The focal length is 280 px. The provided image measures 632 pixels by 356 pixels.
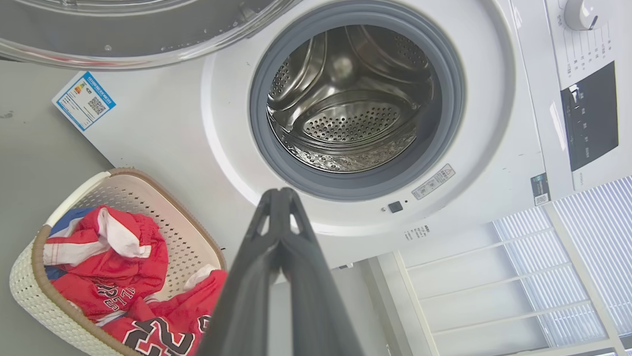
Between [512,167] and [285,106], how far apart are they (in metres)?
0.60

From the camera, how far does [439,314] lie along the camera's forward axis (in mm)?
1909

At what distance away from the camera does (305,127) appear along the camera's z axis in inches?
35.52

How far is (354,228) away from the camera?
60.3 cm

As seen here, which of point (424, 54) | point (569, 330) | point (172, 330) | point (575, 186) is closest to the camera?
point (172, 330)

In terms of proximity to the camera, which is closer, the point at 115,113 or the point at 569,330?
the point at 115,113

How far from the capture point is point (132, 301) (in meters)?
0.43

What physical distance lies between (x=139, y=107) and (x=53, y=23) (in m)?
0.28

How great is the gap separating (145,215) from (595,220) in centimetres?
222.5

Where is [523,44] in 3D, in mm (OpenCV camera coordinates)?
(283, -184, 399)

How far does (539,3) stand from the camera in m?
0.37

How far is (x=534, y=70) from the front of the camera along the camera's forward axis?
1.371ft

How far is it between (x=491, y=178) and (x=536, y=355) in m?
1.76

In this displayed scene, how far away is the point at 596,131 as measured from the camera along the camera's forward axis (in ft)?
1.57

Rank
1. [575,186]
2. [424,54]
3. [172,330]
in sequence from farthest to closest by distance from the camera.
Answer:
1. [575,186]
2. [424,54]
3. [172,330]

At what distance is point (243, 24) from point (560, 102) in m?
0.48

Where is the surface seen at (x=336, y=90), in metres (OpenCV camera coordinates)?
(0.056, -0.256, 0.833)

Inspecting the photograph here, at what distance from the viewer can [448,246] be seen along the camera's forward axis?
6.403ft

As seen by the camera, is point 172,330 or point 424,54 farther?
point 424,54

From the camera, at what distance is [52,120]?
0.49 metres

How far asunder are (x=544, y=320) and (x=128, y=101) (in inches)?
88.16

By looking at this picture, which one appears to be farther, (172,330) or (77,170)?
(77,170)

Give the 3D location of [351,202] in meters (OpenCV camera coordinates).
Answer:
(0.069, 0.050, 0.579)
